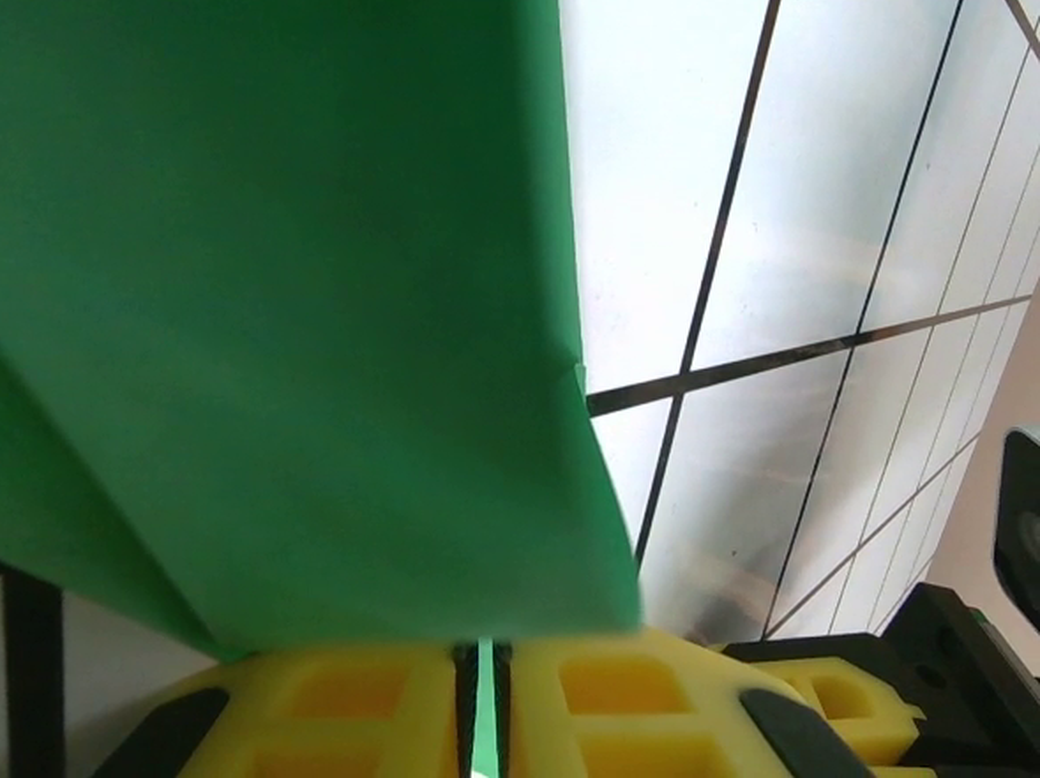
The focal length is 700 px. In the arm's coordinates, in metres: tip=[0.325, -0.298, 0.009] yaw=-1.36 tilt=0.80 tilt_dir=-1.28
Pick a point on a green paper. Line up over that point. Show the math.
Green paper: pixel (263, 284)
Where the gripper would land: (466, 601)
Error right in the picture ≈ -0.025 m
Error up in the picture ≈ 0.051 m
Picture right, in the arm's axes = (cos(yaw), sin(yaw)) = (cos(-1.36), sin(-1.36)) = (0.209, -0.978)
Picture up, in the arm's axes = (-sin(yaw), cos(yaw)) = (0.978, 0.209)
Move = error right × picture right + error up × picture up = -0.025 × (0.209, -0.978) + 0.051 × (0.978, 0.209) = (0.045, 0.035) m
Goal = tip + move = (0.325, -0.298) + (0.045, 0.035) = (0.370, -0.263) m
Distance to move = √(0.045² + 0.035²) = 0.057 m
Lined up to begin with (within 0.02 m)? 0.057 ≥ 0.02, so no
